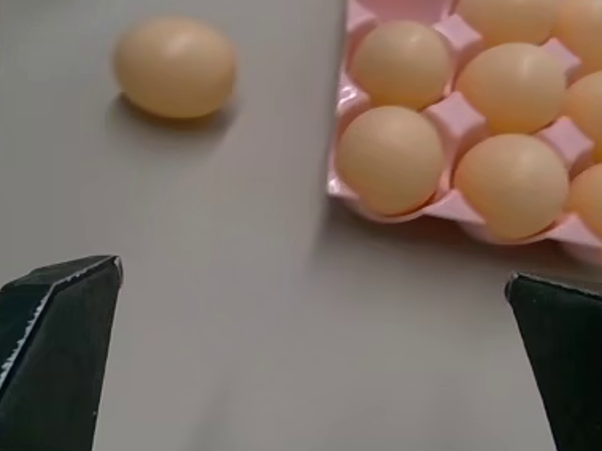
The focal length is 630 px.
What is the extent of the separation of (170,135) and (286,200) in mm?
55

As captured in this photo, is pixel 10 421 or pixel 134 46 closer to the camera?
pixel 10 421

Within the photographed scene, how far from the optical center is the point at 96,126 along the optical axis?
0.829 feet

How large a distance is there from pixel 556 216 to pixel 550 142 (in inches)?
1.46

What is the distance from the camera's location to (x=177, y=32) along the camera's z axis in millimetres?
245

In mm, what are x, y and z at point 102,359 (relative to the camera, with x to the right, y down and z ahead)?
(-29, 20, 90)

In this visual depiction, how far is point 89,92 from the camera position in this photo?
0.26 meters

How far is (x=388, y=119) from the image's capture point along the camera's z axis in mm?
225

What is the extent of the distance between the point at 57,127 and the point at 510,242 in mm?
180

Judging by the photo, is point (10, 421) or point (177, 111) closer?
point (10, 421)

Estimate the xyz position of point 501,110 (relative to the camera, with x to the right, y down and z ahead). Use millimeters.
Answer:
(78, -45, 249)

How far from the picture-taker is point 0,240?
21.8 centimetres

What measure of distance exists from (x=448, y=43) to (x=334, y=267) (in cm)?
11.0

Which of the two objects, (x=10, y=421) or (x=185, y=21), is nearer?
(x=10, y=421)

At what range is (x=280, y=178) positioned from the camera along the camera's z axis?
0.841 ft

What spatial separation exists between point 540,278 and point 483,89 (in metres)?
0.17

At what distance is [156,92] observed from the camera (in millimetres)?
243

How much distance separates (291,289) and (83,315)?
15.0cm

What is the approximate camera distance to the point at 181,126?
261 millimetres

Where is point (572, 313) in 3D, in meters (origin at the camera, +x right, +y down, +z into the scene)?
(0.036, 0.012, 0.085)

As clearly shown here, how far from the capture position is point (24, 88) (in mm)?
258
